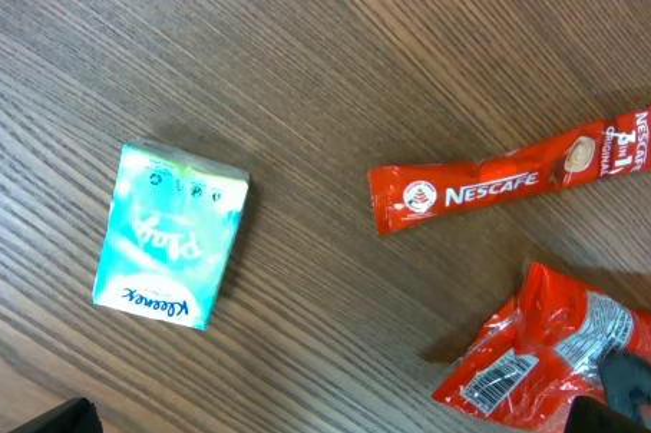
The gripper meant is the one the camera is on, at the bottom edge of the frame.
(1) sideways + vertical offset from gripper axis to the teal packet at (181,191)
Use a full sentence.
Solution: The alignment correction needed for the teal packet in the tool frame is 60mm to the left and 15mm up.
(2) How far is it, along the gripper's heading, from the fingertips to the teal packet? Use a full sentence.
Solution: The remaining forward travel before the fingers are even with the teal packet is 108mm.
